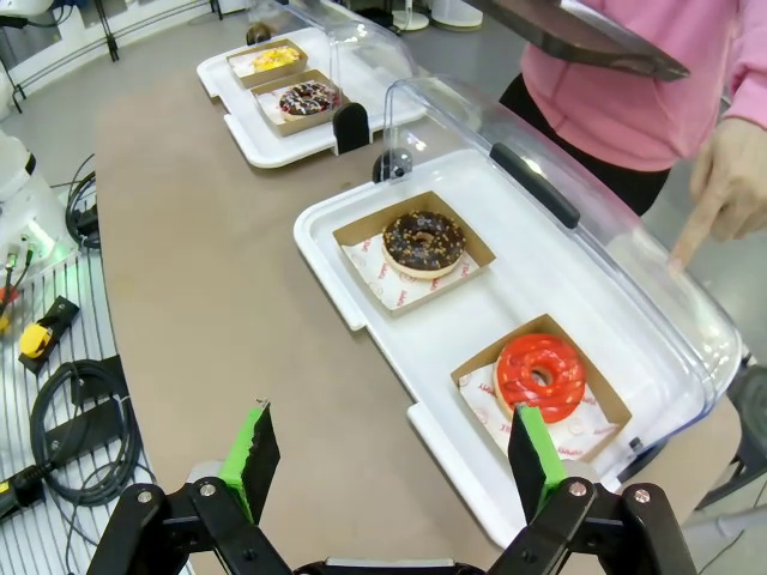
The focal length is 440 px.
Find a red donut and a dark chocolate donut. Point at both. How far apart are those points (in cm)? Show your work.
Red donut: pixel (539, 375), depth ≈ 41.7 cm
Dark chocolate donut: pixel (422, 240), depth ≈ 49.6 cm
Offset in the image plane ≈ 18.4 cm
Depth offset = 49.6 - 41.7 = 7.9 cm
Straight-line distance = √(offset in the image plane² + depth offset²) = √(18.4² + 7.9²) = 20.0 cm
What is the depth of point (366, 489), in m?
0.375
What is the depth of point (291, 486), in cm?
37.5
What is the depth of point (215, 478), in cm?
9.5
